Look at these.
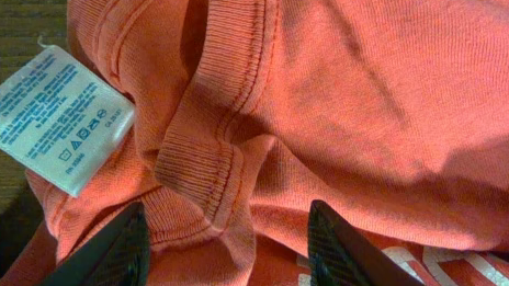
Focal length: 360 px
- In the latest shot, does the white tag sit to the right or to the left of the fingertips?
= left
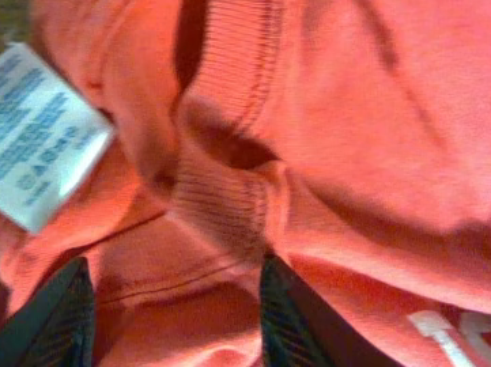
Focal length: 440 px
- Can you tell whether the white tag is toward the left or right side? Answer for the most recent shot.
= left
